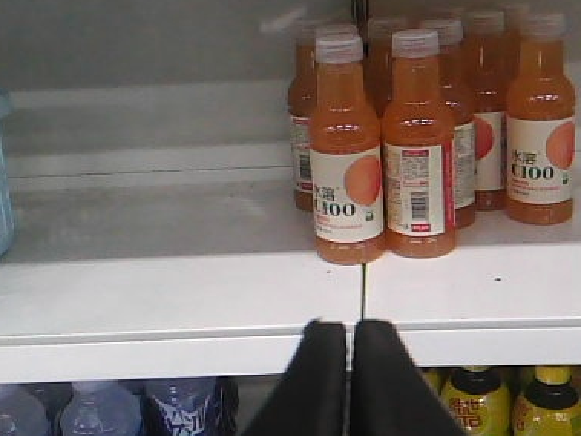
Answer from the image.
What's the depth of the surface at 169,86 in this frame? about 872 millimetres
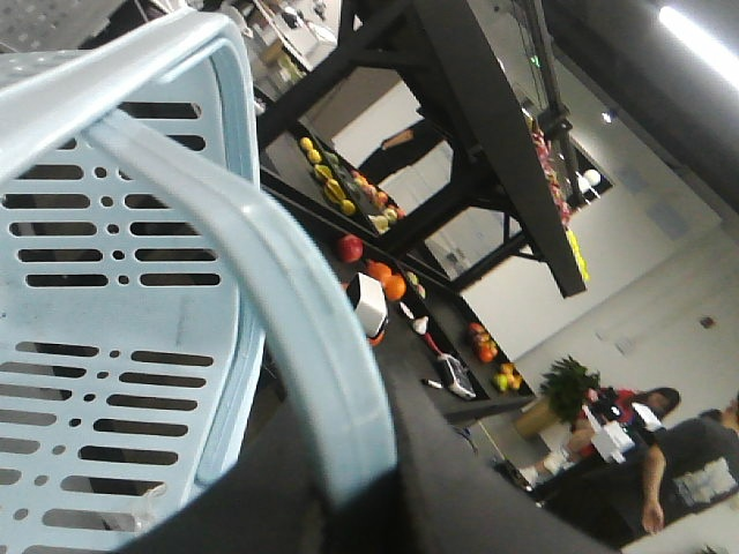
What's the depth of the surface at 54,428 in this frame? about 279 millimetres
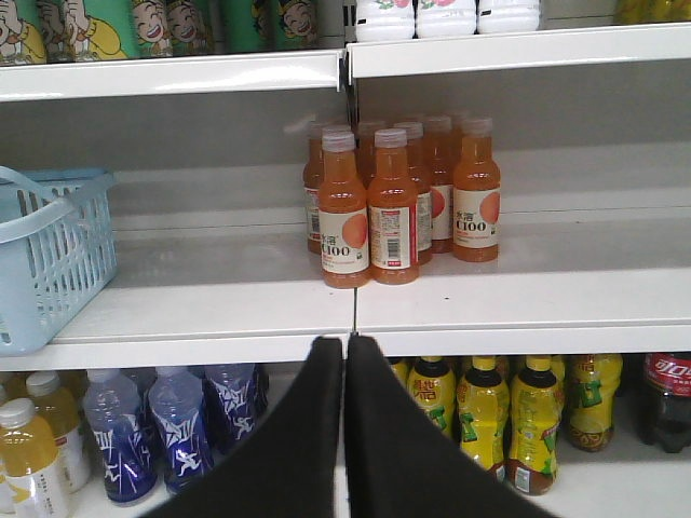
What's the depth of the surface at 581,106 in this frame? about 832 millimetres
